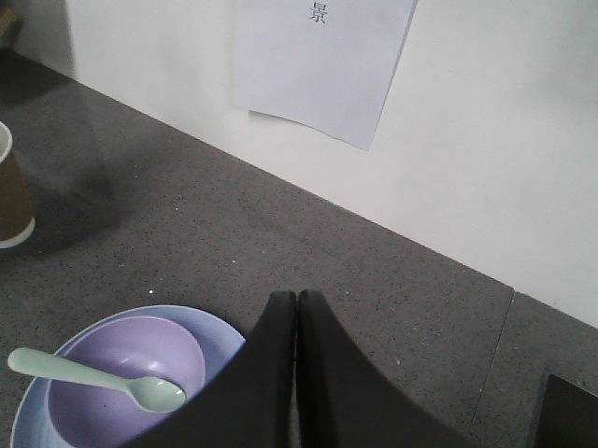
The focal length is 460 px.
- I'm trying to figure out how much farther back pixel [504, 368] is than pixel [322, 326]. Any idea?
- Around 432 millimetres, I think.
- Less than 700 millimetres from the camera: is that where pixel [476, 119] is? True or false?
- True
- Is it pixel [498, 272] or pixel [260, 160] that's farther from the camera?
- Looks like pixel [260, 160].
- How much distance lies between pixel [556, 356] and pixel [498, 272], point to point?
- 118 millimetres
